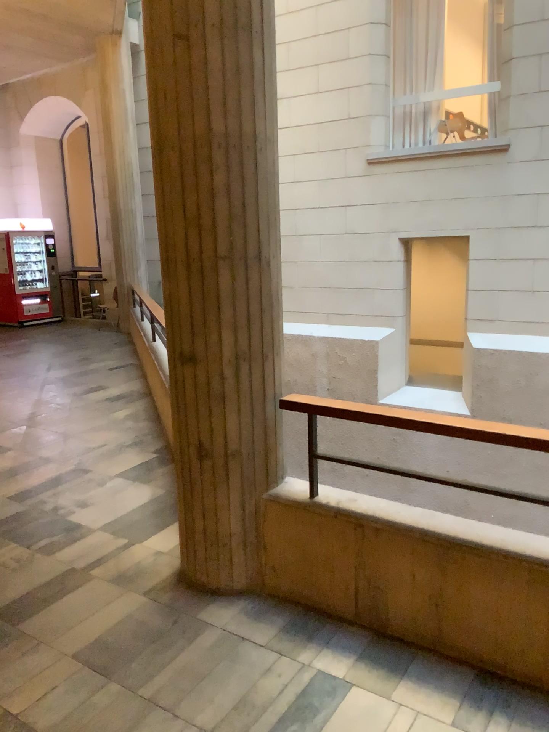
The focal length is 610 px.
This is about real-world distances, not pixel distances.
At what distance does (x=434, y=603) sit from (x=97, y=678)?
4.31ft

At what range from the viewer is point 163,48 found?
237 cm

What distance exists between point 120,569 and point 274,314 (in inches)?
59.0

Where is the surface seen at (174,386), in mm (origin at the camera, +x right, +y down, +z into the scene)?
(-423, 120, 2598)

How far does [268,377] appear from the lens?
269cm

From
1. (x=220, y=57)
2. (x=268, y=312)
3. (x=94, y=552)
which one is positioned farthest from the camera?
(x=94, y=552)

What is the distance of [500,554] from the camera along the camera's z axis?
2.18m

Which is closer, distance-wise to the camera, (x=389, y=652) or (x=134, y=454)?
(x=389, y=652)

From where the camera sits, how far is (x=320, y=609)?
264cm

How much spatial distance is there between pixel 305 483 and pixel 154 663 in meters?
0.95

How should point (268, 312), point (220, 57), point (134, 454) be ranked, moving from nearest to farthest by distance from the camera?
point (220, 57)
point (268, 312)
point (134, 454)

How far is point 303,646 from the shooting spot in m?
2.41

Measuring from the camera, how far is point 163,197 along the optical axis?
2.50m

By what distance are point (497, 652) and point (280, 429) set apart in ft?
4.08

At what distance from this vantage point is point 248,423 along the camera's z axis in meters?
2.65

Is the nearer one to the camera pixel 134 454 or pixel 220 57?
pixel 220 57

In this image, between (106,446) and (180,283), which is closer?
(180,283)

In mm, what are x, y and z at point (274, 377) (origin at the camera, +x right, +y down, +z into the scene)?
(5, 88, 2736)

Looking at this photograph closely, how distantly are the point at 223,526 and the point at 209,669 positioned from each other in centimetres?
61

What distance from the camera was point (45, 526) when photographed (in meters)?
3.51

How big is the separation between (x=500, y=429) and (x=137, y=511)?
231cm

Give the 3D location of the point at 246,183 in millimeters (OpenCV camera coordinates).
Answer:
(-110, -704, 2441)

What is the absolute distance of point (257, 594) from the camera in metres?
2.78
